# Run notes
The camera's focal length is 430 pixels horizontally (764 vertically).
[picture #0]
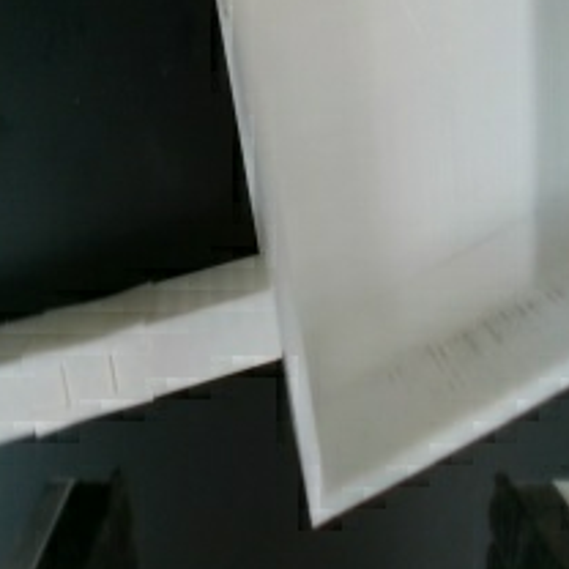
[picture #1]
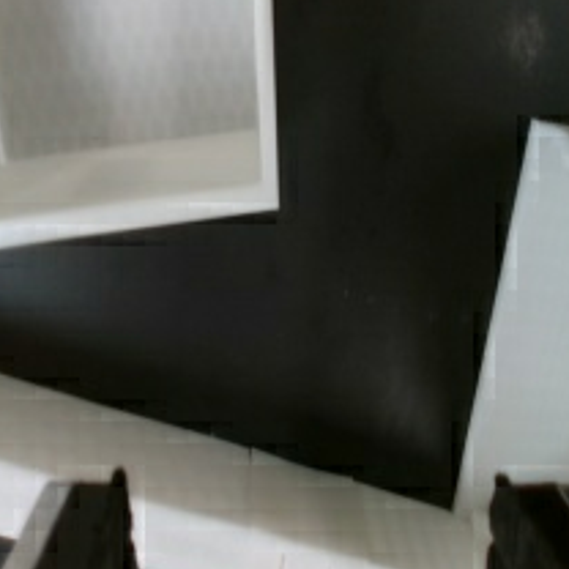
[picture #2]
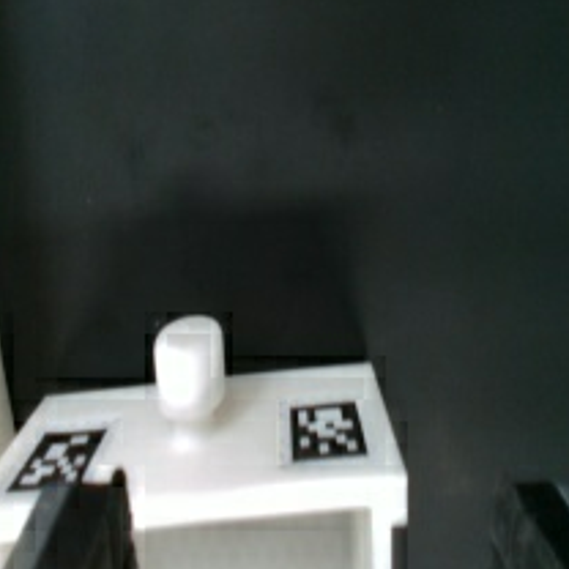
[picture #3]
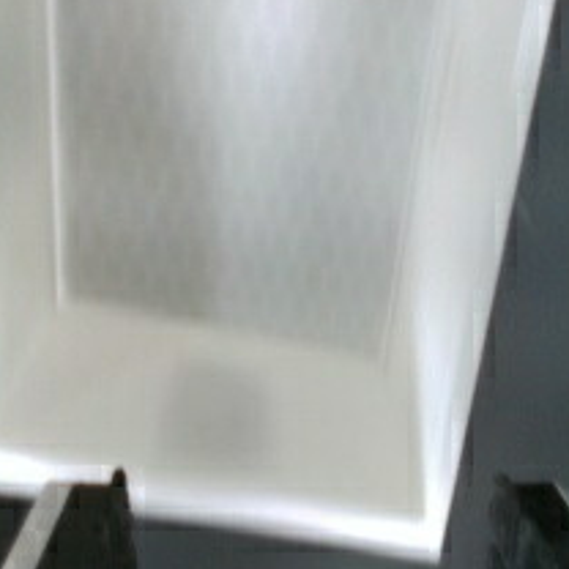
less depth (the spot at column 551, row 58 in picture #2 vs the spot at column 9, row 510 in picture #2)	The spot at column 9, row 510 in picture #2
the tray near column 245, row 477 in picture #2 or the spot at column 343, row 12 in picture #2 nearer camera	The tray near column 245, row 477 in picture #2
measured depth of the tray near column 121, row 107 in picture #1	15.9 centimetres
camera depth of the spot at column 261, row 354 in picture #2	14.8 centimetres
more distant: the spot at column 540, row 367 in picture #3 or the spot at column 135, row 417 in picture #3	The spot at column 540, row 367 in picture #3
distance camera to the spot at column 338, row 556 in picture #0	26.1 centimetres
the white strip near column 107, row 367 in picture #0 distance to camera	18.5 centimetres
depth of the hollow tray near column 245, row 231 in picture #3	12.5 centimetres
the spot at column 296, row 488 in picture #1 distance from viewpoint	19.5 centimetres
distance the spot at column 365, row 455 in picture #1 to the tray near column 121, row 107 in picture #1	13.7 centimetres
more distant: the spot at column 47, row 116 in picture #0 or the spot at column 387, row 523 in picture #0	The spot at column 387, row 523 in picture #0
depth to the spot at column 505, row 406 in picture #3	14.3 centimetres
